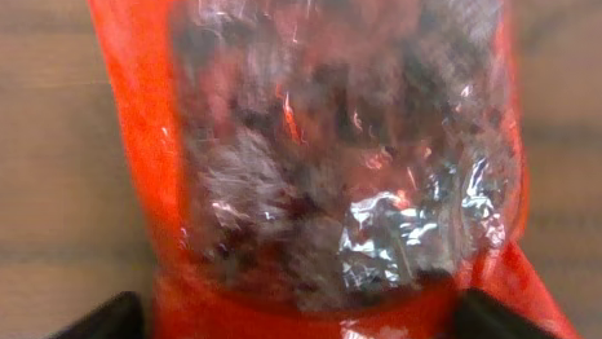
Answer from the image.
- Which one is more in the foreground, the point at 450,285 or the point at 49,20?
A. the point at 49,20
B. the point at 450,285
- B.
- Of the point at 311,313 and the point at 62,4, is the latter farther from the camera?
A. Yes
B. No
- A.
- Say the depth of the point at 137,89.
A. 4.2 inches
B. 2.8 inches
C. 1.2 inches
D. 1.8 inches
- A.
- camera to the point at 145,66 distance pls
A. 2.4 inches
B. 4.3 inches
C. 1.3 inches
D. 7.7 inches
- B.
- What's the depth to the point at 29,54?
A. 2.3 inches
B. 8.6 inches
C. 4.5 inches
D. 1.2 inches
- C.
